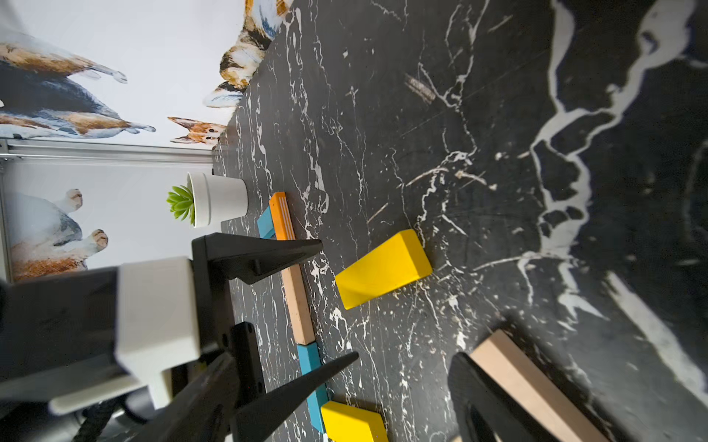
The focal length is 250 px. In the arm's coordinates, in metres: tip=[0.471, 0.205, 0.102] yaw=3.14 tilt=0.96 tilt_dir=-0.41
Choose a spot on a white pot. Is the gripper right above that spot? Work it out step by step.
White pot: pixel (219, 199)
Going straight down, the gripper lands at: (463, 303)
Error right in the picture ≈ -0.397 m
Error up in the picture ≈ 0.046 m
Picture right, in the arm's axes = (cos(yaw), sin(yaw)) = (cos(3.14), sin(3.14)) = (-1.000, 0.002)
Picture up, in the arm's axes = (-sin(yaw), cos(yaw)) = (-0.002, -1.000)
Move = error right * picture right + error up * picture up = -0.397 * (-1.000, 0.002) + 0.046 * (-0.002, -1.000) = (0.397, -0.047) m
Target = tip + move = (0.471, 0.205) + (0.397, -0.047) = (0.868, 0.158) m
Distance to move = sqrt(0.397^2 + (-0.047)^2) = 0.400 m
Lined up (within 0.02 m)? 0.400 >= 0.02, so no
